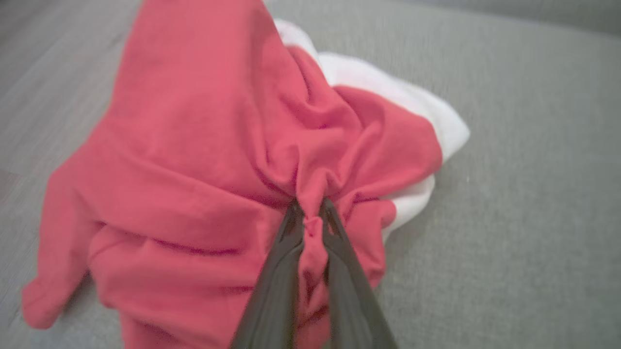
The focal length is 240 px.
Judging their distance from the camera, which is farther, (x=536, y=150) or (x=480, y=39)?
(x=480, y=39)

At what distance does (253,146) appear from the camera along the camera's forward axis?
9.8 centimetres

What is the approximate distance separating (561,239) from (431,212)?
0.057m

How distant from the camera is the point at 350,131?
108 millimetres

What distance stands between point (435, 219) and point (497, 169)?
0.043 meters

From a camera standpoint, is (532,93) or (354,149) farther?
(532,93)

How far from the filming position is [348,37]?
0.171 m

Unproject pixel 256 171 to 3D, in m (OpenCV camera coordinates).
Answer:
(-0.022, -0.005, 0.098)

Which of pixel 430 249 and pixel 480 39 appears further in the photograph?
pixel 480 39

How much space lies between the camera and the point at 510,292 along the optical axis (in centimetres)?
9.3

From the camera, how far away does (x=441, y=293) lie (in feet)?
0.312

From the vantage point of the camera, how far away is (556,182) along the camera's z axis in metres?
0.110

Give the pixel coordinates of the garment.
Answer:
(203, 145)

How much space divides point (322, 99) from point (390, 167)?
45mm

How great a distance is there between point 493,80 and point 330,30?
116 millimetres

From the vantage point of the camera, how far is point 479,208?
0.353 ft

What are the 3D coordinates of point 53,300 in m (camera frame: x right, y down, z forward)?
(-0.129, 0.058, 0.110)

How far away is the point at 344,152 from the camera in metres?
0.103
